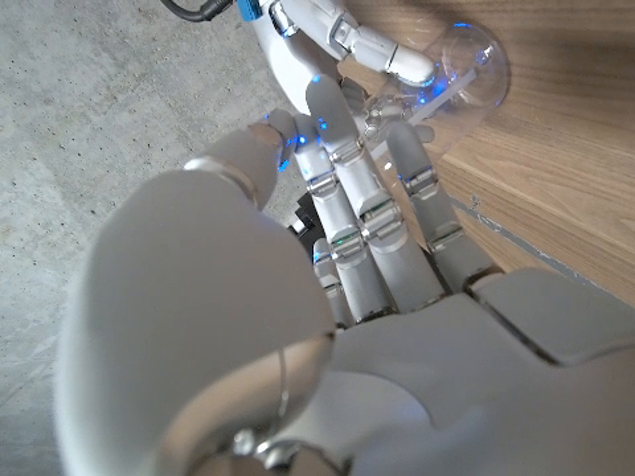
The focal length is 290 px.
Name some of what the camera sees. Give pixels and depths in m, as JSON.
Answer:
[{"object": "bottle", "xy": [471, 73], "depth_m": 0.200}]

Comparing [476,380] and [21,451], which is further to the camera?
[21,451]

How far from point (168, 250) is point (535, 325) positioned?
74 millimetres

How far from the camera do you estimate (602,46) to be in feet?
0.501

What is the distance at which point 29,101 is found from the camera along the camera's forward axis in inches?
23.72

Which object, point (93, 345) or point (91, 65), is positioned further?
point (91, 65)

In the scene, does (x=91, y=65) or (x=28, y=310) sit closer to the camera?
(x=91, y=65)

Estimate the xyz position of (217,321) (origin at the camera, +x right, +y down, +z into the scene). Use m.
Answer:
(-0.016, 0.013, 0.049)

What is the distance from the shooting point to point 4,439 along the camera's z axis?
933 mm

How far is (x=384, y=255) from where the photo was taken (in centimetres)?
10.5

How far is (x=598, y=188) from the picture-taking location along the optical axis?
200 mm

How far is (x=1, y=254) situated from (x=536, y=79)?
1005mm

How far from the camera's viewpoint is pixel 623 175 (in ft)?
0.589

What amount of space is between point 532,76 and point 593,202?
0.327 ft

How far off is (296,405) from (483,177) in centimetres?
32.8

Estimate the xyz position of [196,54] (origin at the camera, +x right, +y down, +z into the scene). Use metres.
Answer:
(-0.263, -0.369, 0.672)

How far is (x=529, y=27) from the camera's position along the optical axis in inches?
7.05

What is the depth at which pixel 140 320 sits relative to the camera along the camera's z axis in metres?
0.047
